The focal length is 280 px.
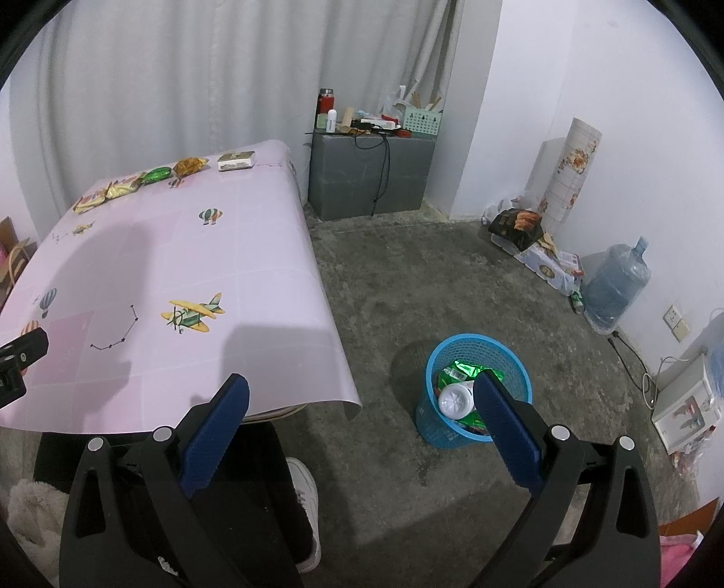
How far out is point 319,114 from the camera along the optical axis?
102.2 cm

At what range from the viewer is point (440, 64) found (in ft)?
3.387

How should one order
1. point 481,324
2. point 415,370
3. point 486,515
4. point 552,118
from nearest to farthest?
point 486,515 < point 415,370 < point 481,324 < point 552,118

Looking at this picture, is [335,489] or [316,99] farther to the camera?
[316,99]

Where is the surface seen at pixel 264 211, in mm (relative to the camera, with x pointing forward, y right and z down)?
(385, -144, -130)

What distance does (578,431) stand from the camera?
24.31 inches

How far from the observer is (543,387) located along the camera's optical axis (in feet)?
2.418

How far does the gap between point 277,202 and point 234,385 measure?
375mm

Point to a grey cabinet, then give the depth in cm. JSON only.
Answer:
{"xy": [371, 172], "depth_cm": 114.2}

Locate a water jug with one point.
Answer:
(615, 289)

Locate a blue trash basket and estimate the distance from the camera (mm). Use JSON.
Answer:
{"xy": [506, 362], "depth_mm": 569}

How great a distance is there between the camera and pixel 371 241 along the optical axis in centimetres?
118.0

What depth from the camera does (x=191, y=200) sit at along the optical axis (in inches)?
15.68

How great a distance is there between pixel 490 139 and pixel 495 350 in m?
1.085

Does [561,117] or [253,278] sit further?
[561,117]

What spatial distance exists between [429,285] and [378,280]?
0.646ft

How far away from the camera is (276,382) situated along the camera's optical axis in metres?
0.203

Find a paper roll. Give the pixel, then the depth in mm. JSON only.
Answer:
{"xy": [565, 172], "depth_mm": 969}

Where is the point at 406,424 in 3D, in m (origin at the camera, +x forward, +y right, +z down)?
(0.648, 0.119, 0.322)

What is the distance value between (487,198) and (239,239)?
1.447 meters

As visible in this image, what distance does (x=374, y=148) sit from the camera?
106.1 cm
